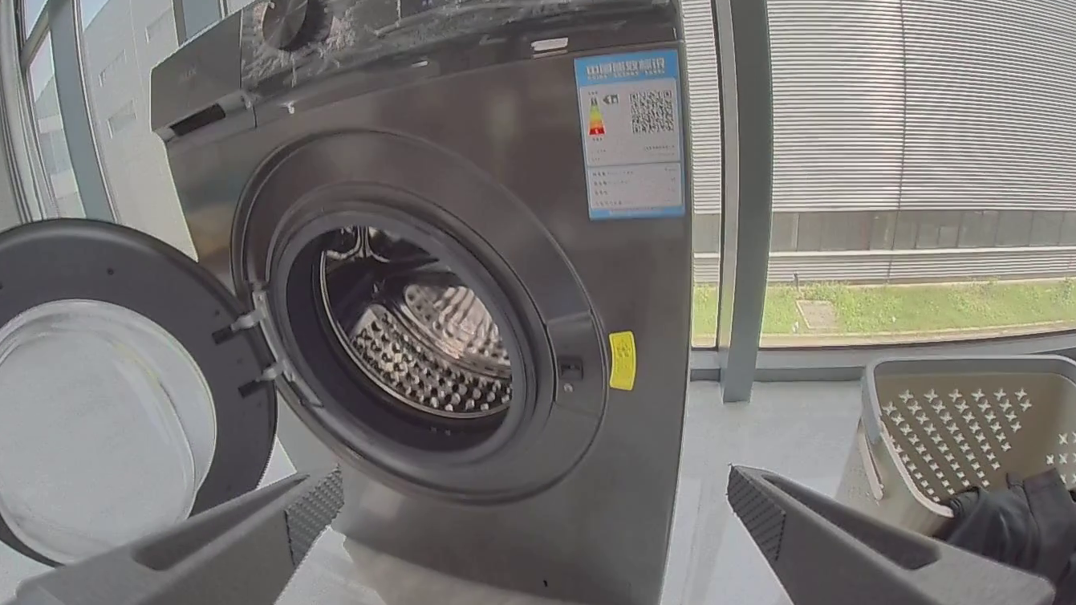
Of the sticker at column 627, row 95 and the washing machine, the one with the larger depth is the washing machine.
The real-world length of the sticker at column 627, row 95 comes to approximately 4 inches.
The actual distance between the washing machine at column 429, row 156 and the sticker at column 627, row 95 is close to 6 inches.
